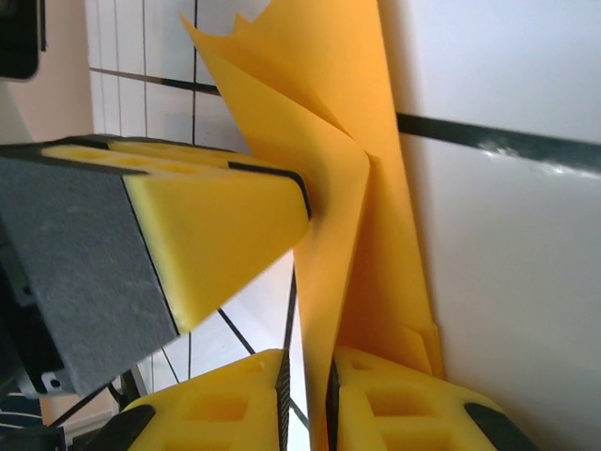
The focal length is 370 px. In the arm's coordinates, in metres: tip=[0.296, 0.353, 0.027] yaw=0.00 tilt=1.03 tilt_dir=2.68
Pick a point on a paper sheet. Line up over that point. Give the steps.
Paper sheet: at (299, 74)
Spot straight below the gripper: (308, 366)
Gap right in the picture: about -0.013 m
Gap up in the picture: about 0.076 m
Picture right, in the arm's axes = (cos(yaw), sin(yaw)) = (cos(0.00), sin(0.00)) = (1.000, 0.000)
Picture up, in the arm's axes = (-sin(yaw), cos(yaw)) = (0.000, 1.000)
Move = gap right * picture right + gap up * picture up = -0.013 * (1.000, 0.000) + 0.076 * (0.000, 1.000) = (-0.013, 0.076) m
New position = tip + move = (0.296, 0.353) + (-0.013, 0.076) = (0.283, 0.429) m
Distance to move = sqrt((-0.013)^2 + 0.076^2) = 0.077 m
Lined up before the move (within 0.02 m)? 0.077 >= 0.02, so no
